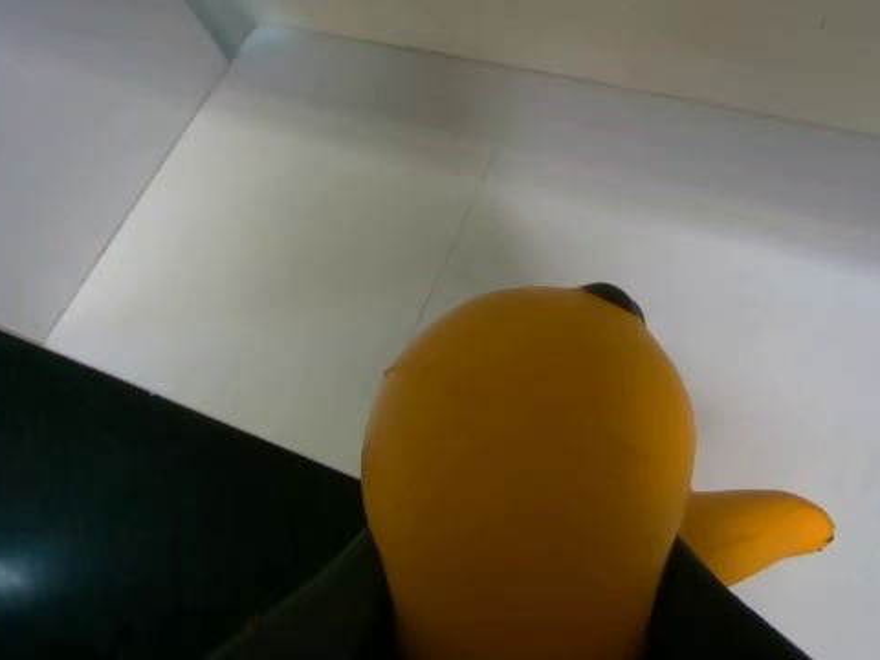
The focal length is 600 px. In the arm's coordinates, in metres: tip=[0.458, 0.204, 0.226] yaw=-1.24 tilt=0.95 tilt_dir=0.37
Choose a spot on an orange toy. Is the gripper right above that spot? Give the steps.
Orange toy: at (532, 481)
Where the gripper would land: (492, 551)
Gap right in the picture ~ 0.008 m
Gap up in the picture ~ 0.004 m
Picture right, in the arm's axes = (cos(yaw), sin(yaw)) = (cos(-1.24), sin(-1.24)) = (0.325, -0.946)
Picture up, in the arm's axes = (-sin(yaw), cos(yaw)) = (0.946, 0.325)
Move = gap right * picture right + gap up * picture up = 0.008 * (0.325, -0.946) + 0.004 * (0.946, 0.325) = (0.006, -0.006) m
Target = tip + move = (0.458, 0.204) + (0.006, -0.006) = (0.464, 0.198) m
Length of the move = sqrt(0.006**2 + (-0.006)**2) = 0.008 m
Lined up (within 0.02 m)? 0.008 < 0.02, so yes
